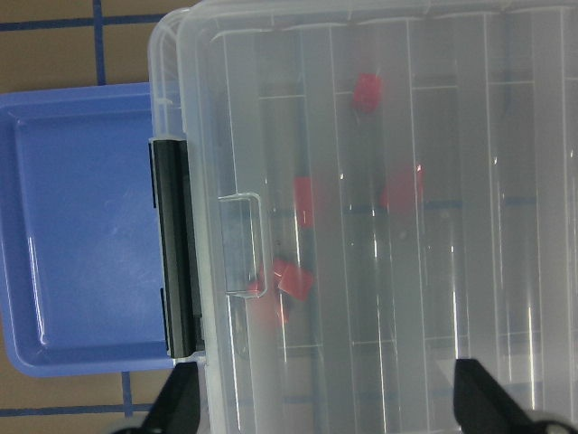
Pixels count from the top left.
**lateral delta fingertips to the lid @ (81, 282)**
27.0 cm to the left

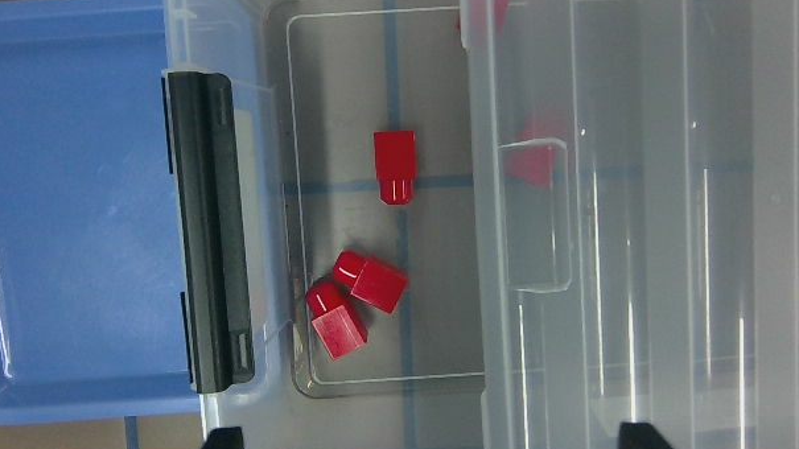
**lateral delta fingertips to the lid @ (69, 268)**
27.1 cm to the left

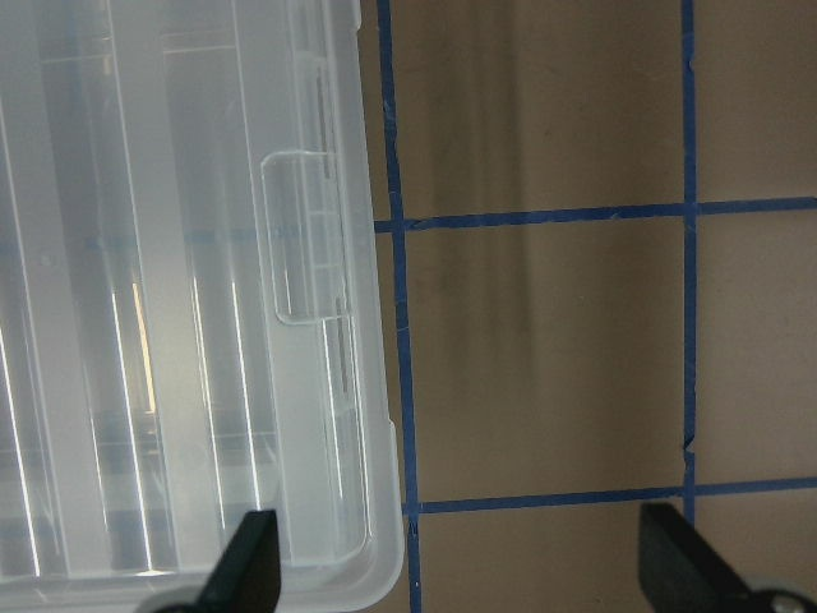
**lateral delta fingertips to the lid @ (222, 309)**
14.1 cm to the left

